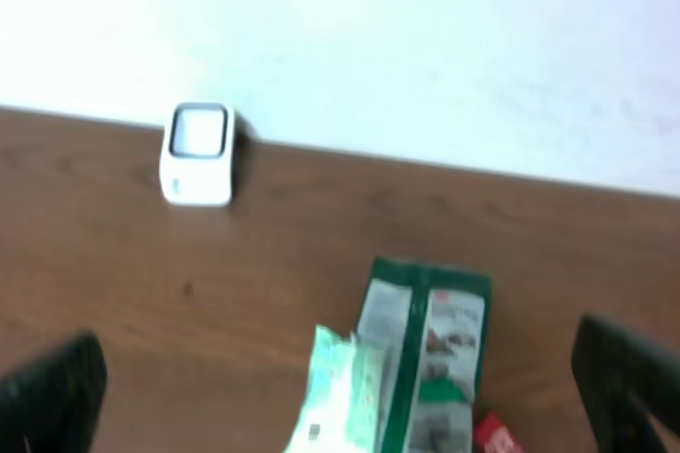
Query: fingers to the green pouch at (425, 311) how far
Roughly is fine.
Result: 44 centimeters.
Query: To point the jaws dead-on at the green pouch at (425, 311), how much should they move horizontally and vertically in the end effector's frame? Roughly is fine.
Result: Right 10 centimeters and down 26 centimeters.
